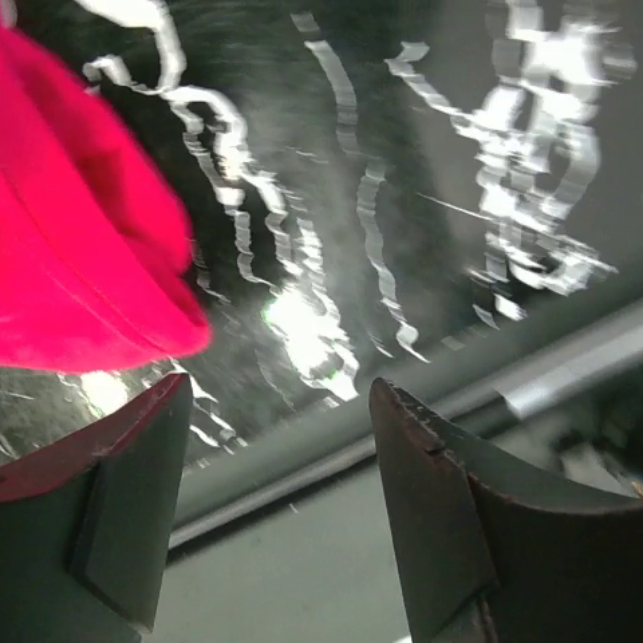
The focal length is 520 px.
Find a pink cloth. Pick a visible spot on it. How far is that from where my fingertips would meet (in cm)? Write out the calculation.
Where the fingertips would meet: at (280, 394), depth ≈ 14.9 cm
Pink cloth: at (24, 237), depth ≈ 15.6 cm
Ahead = object depth − fingertip depth = 15.6 − 14.9 = 0.7 cm
Right of the fingertips ≈ -7.7 cm
Down from the fingertips ≈ -4.6 cm
Total distance = √(ahead² + right² + down²) = √(0.7² + (-7.7)² + (-4.6)²) = 9.0 cm
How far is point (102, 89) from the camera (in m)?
0.18
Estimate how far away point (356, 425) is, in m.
0.25
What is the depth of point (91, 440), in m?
0.10
